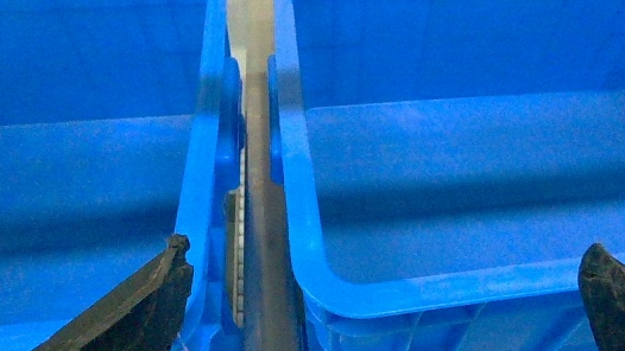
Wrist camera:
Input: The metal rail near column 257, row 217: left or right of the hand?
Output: left
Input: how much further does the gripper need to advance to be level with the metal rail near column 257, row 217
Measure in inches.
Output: 9.7 in
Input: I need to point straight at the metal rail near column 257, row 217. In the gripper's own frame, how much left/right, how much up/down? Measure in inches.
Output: left 3.4 in / down 7.0 in
